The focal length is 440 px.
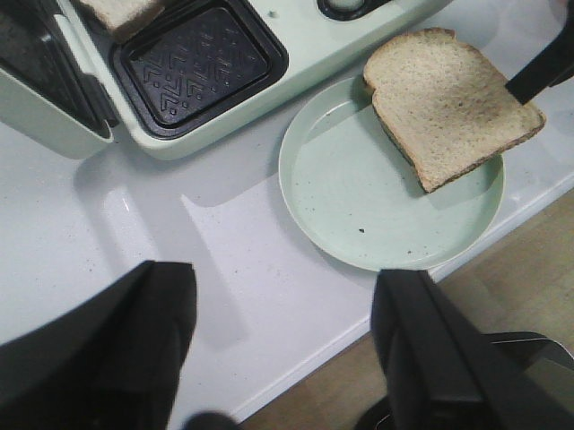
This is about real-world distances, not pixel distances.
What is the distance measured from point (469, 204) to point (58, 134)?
0.313 m

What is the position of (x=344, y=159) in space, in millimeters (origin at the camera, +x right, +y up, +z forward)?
(51, 33, 396)

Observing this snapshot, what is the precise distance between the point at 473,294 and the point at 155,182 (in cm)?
95.1

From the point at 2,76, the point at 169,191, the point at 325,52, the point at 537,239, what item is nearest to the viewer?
the point at 2,76

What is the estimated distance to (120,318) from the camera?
8.7 centimetres

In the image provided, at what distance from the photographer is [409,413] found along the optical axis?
8.2 cm

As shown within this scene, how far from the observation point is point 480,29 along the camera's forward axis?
443mm

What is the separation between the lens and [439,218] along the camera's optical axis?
367mm

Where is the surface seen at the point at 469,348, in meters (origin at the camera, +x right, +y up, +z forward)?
(0.033, -0.028, 0.081)

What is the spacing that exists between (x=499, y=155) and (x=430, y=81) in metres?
0.086

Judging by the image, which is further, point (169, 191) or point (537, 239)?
point (537, 239)

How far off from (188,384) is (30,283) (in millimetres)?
166

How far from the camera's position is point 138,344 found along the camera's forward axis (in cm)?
8.4

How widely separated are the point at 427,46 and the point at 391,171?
0.390 feet

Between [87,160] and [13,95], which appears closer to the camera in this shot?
[13,95]

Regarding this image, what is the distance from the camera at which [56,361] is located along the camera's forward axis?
0.069 meters

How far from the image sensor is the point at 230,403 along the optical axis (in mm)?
332

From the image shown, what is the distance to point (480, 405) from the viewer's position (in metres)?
0.070

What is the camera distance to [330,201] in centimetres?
38.1

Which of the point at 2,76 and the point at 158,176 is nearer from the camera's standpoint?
the point at 2,76

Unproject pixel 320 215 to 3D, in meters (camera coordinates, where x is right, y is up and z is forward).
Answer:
(0.028, -0.017, 0.376)

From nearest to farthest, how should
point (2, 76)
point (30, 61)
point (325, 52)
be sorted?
point (2, 76) < point (30, 61) < point (325, 52)

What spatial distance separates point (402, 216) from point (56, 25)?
0.337 metres
